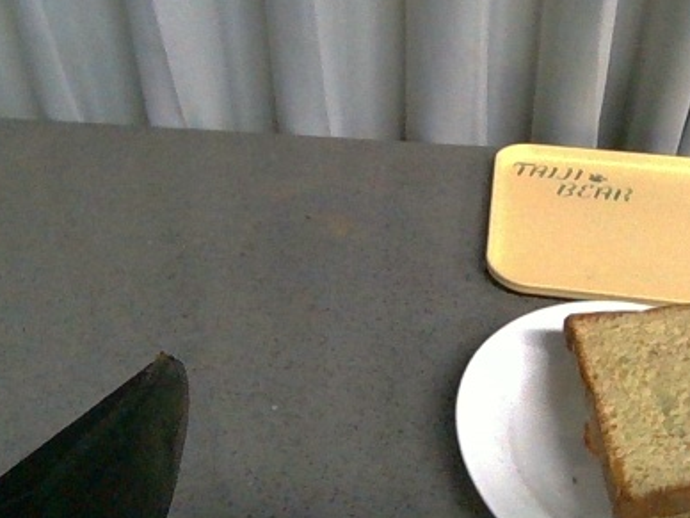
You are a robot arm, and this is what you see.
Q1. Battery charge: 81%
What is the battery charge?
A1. The battery charge is 81%.

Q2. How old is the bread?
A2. Can't tell from a photo

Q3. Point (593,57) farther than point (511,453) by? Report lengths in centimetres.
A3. 25.1

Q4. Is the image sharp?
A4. No, it looks a little soft and grainy.

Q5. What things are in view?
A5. Bread, plate, yellow board, curtain, dark gripper tip, grey surface

